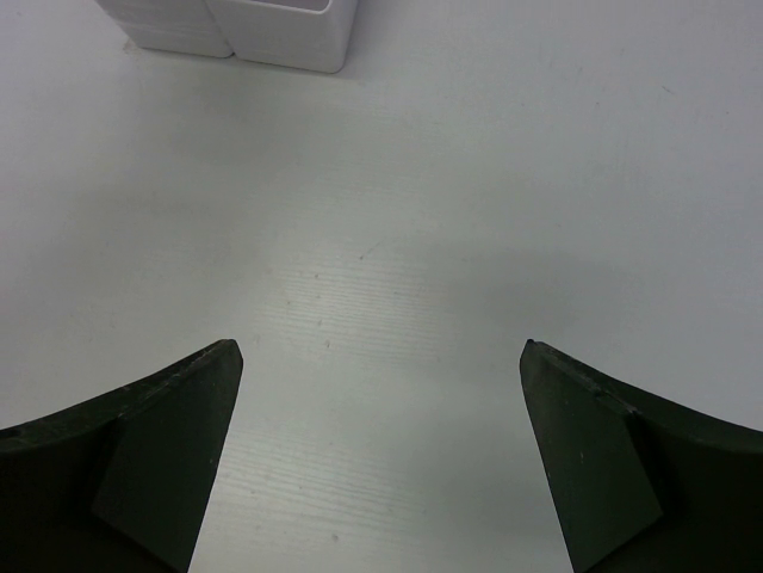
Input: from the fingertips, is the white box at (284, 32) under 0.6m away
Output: Yes
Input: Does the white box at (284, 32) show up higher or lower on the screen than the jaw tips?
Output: Higher
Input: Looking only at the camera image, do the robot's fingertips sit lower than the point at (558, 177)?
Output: Yes
